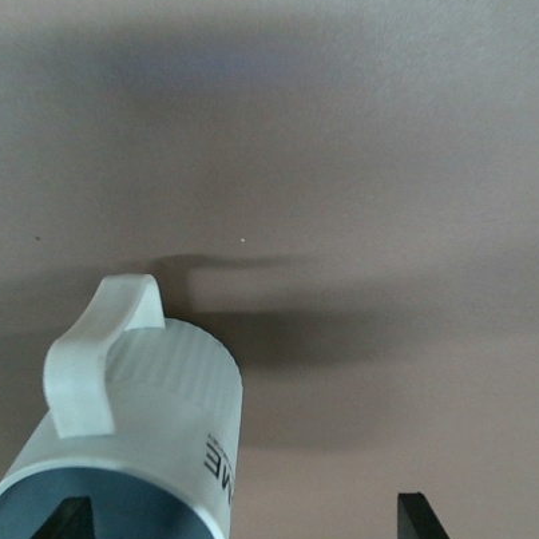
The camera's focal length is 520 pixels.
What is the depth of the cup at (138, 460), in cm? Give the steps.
Real span ~ 7.1 cm
Edge pixels: (43, 419), (232, 500)
Apparent span = sqrt((232 - 43)**2 + (500 - 419)**2) = 206 px
Distance = focal length * real span / apparent span = 520 * 7.1 / 206 = 17.9 cm
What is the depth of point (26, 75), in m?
0.192
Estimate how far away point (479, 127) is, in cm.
19.6
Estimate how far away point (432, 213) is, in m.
0.212
